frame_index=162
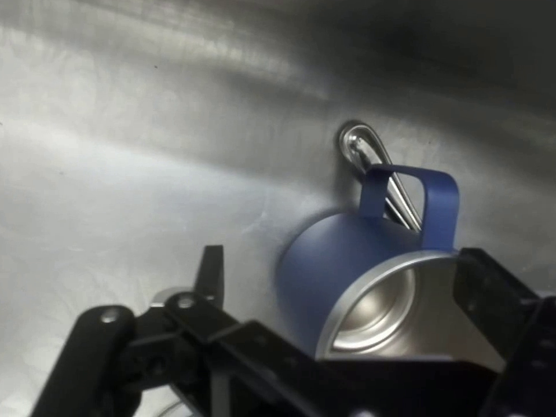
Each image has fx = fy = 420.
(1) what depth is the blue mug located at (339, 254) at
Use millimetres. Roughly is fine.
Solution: 196
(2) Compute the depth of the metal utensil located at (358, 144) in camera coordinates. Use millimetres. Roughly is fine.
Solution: 236
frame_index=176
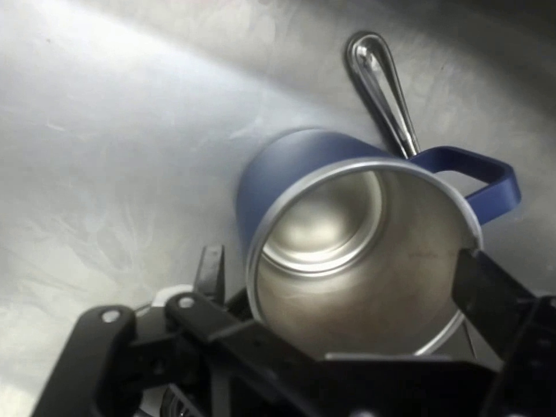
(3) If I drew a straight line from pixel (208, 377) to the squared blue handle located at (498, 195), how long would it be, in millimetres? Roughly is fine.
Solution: 147
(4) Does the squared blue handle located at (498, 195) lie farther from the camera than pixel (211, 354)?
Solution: yep
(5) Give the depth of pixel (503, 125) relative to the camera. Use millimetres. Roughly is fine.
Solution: 249
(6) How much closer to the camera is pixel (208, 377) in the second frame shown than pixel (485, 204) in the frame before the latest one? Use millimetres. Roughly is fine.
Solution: 160
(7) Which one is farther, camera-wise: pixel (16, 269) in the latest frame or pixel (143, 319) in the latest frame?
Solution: pixel (16, 269) in the latest frame
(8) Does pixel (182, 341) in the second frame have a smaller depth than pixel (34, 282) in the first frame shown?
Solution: yep
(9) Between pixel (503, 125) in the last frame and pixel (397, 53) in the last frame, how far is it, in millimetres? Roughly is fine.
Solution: 77
